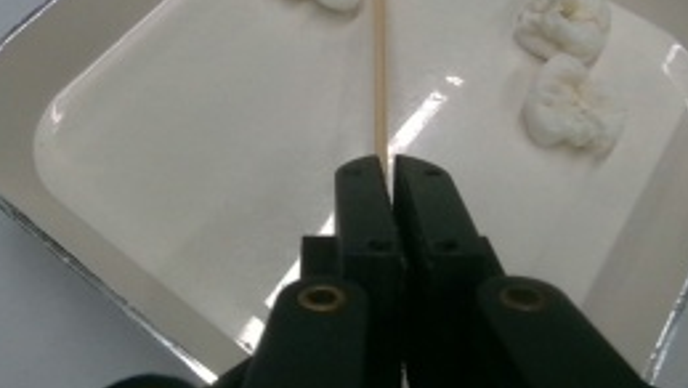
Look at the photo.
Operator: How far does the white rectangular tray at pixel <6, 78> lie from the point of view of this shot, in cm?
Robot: approximately 12.8 centimeters
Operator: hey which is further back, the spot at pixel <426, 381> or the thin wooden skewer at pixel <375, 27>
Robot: the thin wooden skewer at pixel <375, 27>
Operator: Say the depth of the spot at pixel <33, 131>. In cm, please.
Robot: approximately 13.5 centimeters
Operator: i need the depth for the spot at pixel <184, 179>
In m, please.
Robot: approximately 0.135 meters
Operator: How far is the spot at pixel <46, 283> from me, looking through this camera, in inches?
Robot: approximately 4.9 inches
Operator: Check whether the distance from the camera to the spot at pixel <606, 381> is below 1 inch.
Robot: no
